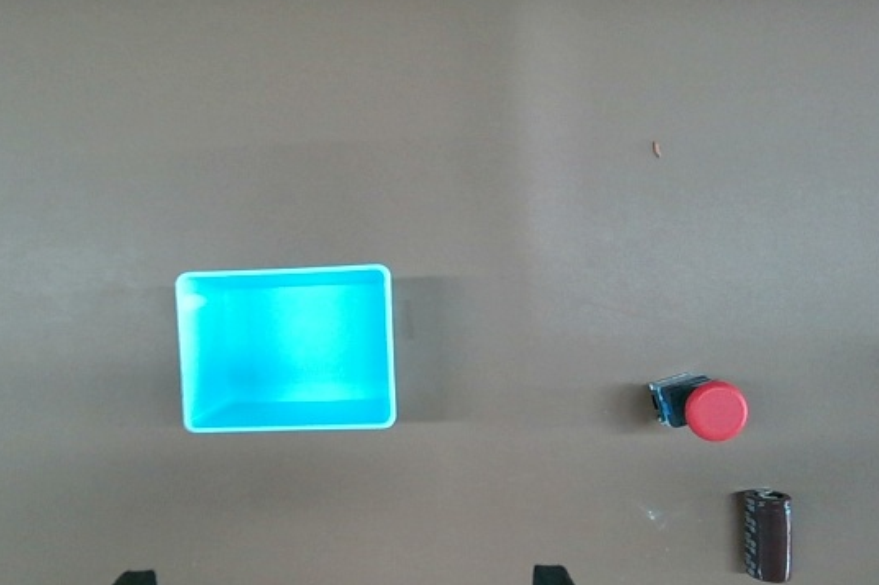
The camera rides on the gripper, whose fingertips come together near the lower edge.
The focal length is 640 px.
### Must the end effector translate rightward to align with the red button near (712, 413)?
yes

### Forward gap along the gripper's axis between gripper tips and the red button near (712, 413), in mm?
245

